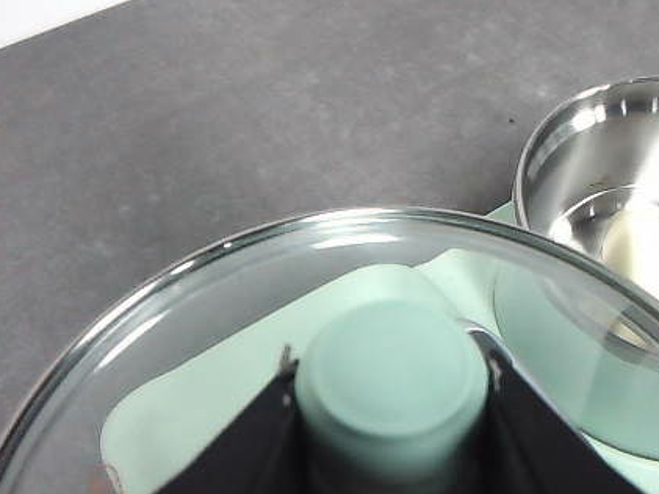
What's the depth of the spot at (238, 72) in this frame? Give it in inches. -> 22 inches.
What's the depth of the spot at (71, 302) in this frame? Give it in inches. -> 18 inches.
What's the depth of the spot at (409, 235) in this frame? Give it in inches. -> 8 inches.
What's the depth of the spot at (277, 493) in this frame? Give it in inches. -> 4 inches.
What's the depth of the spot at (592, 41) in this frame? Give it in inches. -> 22 inches.
